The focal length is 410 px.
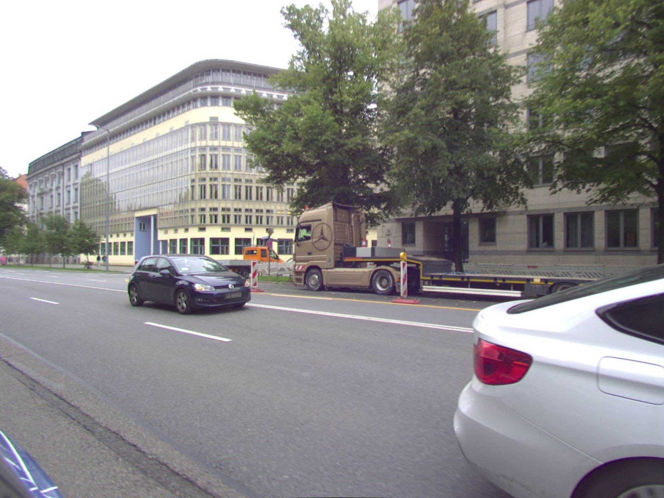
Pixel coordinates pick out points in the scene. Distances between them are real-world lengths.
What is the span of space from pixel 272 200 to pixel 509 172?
3378 centimetres

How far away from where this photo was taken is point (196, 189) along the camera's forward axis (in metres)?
48.7

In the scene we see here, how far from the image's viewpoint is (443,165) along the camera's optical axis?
1573 centimetres

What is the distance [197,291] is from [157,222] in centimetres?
5474

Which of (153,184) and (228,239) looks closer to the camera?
(228,239)

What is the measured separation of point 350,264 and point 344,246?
2025 millimetres

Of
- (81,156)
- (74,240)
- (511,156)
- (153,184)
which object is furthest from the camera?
(81,156)

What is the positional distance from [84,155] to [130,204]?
2257 cm

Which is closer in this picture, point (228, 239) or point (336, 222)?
point (336, 222)

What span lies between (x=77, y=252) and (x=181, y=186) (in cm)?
1324

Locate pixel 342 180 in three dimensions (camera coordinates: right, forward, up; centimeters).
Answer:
(56, 2109, 339)

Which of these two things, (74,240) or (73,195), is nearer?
(74,240)

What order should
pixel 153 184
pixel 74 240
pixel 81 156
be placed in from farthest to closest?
1. pixel 81 156
2. pixel 153 184
3. pixel 74 240

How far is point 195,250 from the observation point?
49.0m

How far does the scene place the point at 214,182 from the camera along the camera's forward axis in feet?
158

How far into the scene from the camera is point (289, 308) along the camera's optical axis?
11591 mm

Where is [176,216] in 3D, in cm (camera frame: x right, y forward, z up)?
(-1889, 5095, 389)

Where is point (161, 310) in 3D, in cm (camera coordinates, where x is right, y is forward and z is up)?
(-435, 1068, -153)

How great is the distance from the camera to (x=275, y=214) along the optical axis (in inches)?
1960

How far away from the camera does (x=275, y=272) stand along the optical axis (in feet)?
105

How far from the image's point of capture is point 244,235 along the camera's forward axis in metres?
48.8

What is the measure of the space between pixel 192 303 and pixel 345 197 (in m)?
11.8

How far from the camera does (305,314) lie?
404 inches
